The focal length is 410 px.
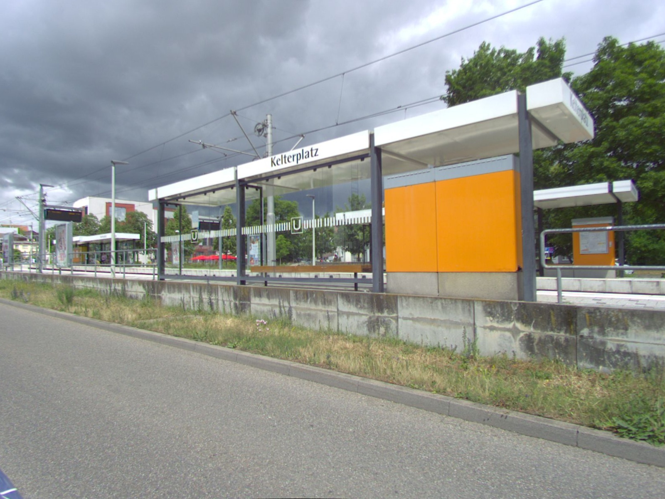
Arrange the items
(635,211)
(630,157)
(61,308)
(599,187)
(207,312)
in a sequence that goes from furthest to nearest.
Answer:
1. (635,211)
2. (630,157)
3. (599,187)
4. (61,308)
5. (207,312)

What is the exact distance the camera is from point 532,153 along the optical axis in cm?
554

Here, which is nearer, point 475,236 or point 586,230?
point 586,230

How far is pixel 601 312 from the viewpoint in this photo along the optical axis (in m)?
5.00

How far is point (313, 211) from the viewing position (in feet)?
73.4

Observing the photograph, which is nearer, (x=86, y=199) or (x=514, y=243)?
(x=514, y=243)

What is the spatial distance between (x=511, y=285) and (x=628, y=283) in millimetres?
8724

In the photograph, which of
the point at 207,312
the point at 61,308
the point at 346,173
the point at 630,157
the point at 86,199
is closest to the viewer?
the point at 346,173

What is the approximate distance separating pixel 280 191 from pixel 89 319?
17.8 ft

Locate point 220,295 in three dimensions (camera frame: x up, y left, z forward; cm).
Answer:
(-105, 262, 951)

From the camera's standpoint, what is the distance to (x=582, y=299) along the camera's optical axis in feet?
20.2

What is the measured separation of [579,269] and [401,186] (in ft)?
8.95

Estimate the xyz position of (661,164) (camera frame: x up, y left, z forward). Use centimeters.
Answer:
(403, -1591, 2129)

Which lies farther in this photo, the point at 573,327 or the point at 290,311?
the point at 290,311

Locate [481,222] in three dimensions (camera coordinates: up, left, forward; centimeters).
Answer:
(37, -210, 603)

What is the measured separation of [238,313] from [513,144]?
6.26 m

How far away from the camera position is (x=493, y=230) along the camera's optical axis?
5.90 m

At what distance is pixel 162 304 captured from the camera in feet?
36.3

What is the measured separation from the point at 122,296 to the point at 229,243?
28004mm

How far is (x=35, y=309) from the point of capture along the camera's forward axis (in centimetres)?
1082

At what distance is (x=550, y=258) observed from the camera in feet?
17.7

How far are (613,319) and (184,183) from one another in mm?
9389

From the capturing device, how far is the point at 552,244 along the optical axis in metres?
5.52
